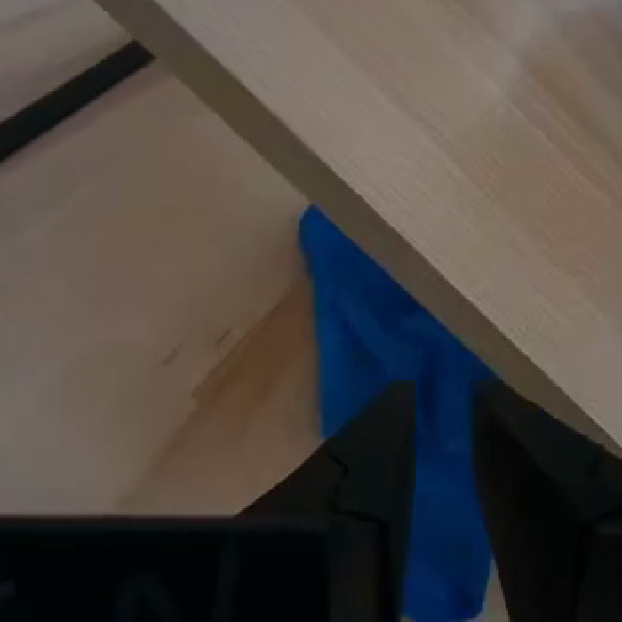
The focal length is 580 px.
How far away along the pointing direction is the cloth located at (372, 354) from the gripper fingertips?
Answer:
14.6 cm
What side-to-side motion aligns the claw with the cloth located at (372, 354)?
Answer:
Left by 1.9 cm
